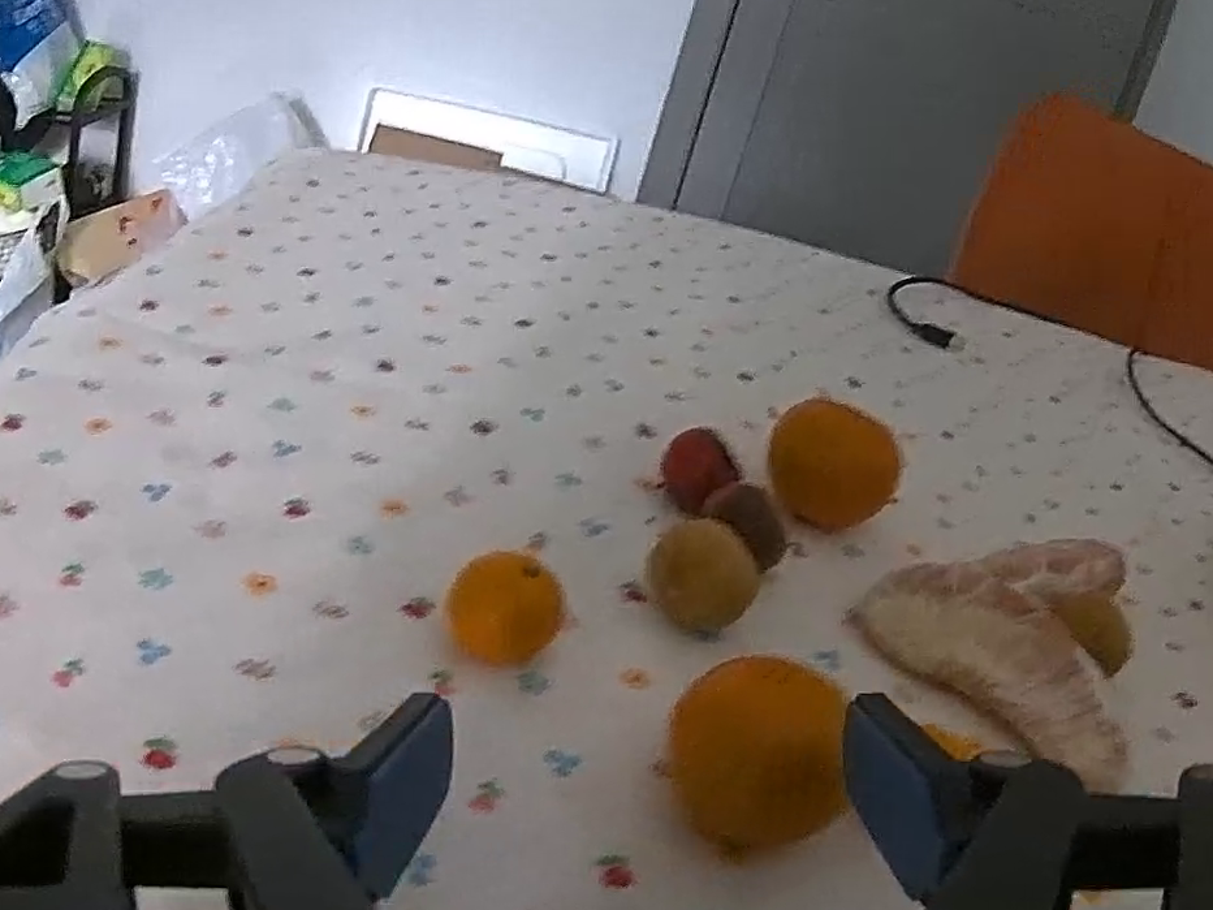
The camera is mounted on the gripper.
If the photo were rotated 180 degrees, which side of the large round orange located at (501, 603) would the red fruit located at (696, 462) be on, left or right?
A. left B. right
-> A. left
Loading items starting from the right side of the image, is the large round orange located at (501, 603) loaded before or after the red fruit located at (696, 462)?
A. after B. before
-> A. after
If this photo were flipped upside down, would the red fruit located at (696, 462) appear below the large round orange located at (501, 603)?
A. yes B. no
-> A. yes
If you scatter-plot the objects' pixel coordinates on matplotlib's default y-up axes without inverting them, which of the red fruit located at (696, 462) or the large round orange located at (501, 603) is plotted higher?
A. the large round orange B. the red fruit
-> A. the large round orange
